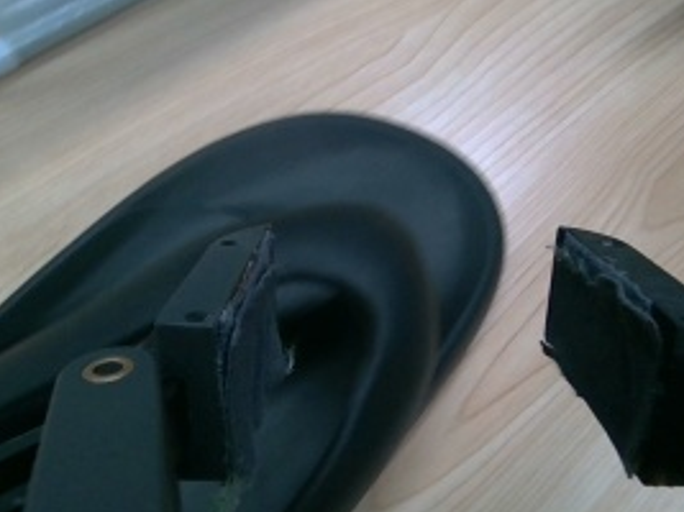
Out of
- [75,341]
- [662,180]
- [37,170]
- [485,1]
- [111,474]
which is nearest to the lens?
[111,474]

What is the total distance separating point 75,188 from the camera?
0.198 meters

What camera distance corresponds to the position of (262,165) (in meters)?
0.204

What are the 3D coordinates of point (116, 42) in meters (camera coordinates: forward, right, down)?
(0.228, -0.091, -0.087)

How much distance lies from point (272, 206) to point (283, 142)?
0.027 metres

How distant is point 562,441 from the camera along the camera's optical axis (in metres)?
0.175

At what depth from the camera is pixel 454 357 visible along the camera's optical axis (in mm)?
183

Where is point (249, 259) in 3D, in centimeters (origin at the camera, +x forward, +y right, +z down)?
(9.1, -1.5, 0.1)

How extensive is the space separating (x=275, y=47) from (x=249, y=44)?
0.011 meters

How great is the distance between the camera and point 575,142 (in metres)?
0.228

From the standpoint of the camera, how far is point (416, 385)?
174 mm

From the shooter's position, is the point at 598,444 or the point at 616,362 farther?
the point at 598,444

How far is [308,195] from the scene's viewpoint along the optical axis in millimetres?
201

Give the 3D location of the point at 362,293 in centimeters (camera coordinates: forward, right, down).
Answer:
(18.1, 0.7, 1.2)

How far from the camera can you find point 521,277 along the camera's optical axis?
19.9cm

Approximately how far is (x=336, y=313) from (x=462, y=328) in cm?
4.4

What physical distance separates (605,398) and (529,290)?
0.117m

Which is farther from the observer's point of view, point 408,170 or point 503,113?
point 503,113

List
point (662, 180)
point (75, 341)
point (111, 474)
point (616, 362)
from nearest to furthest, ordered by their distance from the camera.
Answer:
1. point (111, 474)
2. point (616, 362)
3. point (75, 341)
4. point (662, 180)

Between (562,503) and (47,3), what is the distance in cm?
26.2

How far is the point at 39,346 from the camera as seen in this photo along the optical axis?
16.2 cm

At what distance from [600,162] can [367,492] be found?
6.24 inches
